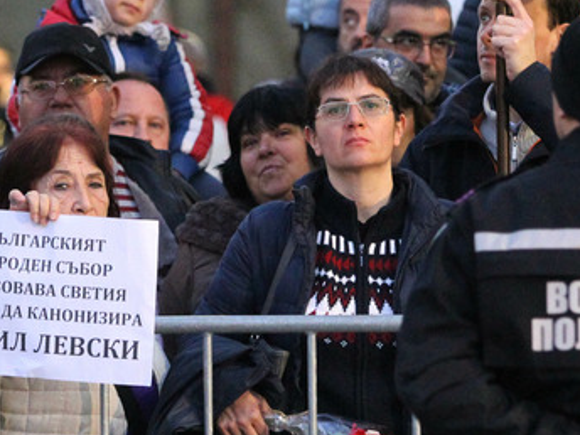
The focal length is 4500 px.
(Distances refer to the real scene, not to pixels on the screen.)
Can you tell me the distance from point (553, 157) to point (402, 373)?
558 millimetres

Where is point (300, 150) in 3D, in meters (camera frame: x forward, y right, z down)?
(14.45, 0.04, -0.21)

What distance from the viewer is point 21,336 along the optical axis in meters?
11.5

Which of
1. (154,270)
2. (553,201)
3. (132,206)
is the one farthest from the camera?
(132,206)

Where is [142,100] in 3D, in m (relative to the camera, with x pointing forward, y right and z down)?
(15.51, -0.51, -0.40)

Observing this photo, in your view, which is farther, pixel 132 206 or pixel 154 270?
pixel 132 206

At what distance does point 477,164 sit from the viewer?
1375cm

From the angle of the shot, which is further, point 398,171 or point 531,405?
point 398,171

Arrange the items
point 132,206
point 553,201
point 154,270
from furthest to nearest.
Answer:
point 132,206, point 154,270, point 553,201

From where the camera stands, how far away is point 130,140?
46.4ft

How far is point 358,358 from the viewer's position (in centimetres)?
1194

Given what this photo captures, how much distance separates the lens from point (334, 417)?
39.1 ft

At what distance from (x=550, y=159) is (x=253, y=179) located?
5045 mm

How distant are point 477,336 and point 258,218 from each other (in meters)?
2.96

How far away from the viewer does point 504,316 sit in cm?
938

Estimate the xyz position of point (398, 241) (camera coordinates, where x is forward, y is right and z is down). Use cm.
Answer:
(1211, 29, 7)

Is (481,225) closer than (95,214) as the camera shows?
Yes

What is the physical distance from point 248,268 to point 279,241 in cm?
11

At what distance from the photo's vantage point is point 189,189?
15085mm

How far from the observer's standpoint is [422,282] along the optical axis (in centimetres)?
957

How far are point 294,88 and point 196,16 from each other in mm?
32365

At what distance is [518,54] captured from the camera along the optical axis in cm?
1201

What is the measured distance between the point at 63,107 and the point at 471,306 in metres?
4.57
